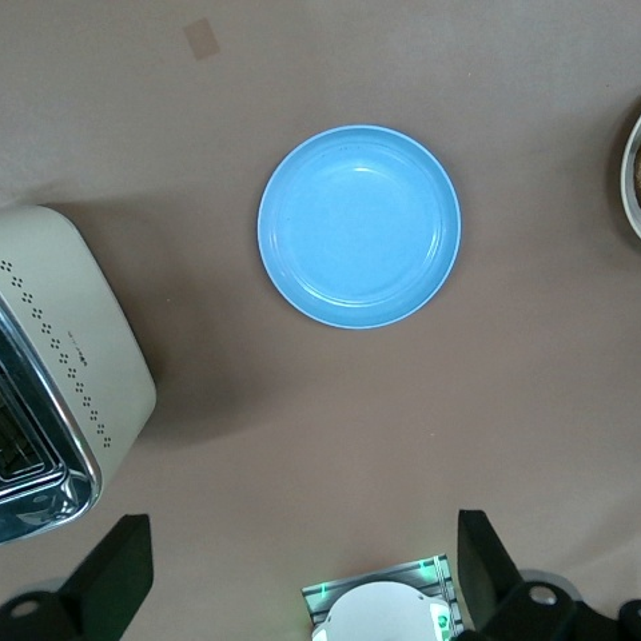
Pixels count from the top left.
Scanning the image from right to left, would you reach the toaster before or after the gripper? after
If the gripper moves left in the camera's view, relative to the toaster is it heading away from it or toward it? toward it
